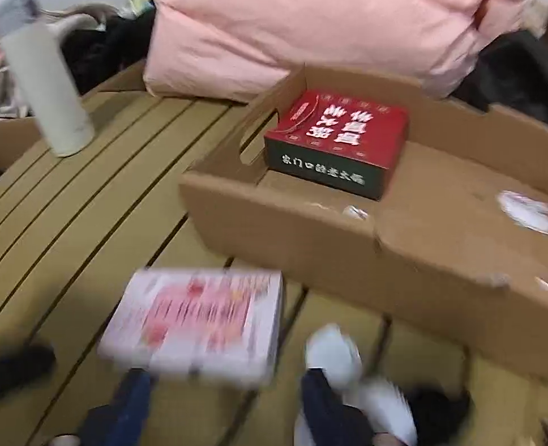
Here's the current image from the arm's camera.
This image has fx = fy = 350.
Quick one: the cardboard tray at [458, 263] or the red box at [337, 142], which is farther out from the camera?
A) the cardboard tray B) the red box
B)
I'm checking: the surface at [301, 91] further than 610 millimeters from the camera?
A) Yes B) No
B)
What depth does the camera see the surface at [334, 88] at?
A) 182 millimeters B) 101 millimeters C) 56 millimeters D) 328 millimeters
D)
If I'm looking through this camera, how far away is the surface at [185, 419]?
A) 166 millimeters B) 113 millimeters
A)
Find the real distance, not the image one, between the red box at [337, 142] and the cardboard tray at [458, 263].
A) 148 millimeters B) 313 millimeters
A)
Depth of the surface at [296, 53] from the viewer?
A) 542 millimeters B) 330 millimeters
B)
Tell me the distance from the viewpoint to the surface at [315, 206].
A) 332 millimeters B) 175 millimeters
B)
